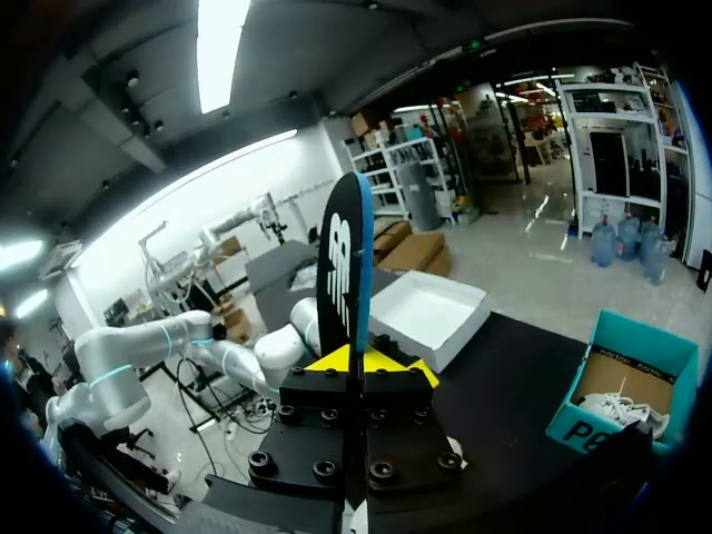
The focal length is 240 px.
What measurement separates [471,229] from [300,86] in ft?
14.109

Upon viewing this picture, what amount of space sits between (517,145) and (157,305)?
674.6cm

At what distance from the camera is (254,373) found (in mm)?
447

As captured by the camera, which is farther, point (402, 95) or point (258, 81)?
point (402, 95)

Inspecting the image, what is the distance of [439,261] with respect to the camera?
2.299 metres

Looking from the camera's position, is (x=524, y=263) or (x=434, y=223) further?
(x=434, y=223)

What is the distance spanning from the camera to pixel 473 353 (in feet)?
1.968

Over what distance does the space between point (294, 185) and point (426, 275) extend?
4.467 m

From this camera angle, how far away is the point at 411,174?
3339 millimetres

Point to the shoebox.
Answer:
(623,389)

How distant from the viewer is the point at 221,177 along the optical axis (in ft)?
13.007

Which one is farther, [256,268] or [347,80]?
[347,80]

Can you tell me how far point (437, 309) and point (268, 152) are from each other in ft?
15.744

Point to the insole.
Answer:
(342, 267)

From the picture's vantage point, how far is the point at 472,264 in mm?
2380

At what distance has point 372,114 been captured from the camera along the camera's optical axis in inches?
169.02

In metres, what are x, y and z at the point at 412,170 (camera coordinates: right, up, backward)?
(0.817, 1.382, -3.312)

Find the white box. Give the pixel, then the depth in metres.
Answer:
[429,318], 0.809 metres

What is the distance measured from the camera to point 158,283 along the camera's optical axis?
4.236ft

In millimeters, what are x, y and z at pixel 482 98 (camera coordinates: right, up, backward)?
(2829, 3731, -3847)
